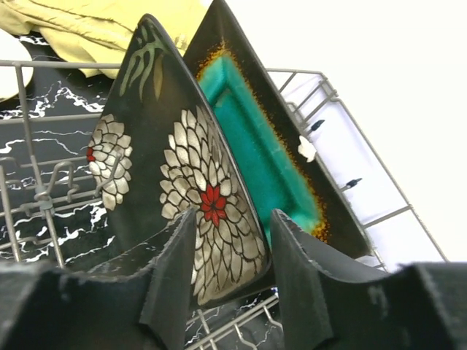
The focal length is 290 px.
<question>Which side of the image centre has room free of the dark floral plate seen at (x=161, y=160), left or right?</question>
<answer>Right.</answer>
<question>Say someone nudges the dark floral plate seen at (x=161, y=160) straight toward the middle of the picture. Would it slide right or left?</question>
<answer>Right.</answer>
<question>Which side of the frame, right or left, is free of the rack seen at (x=309, y=105)?</question>
<answer>Left.</answer>
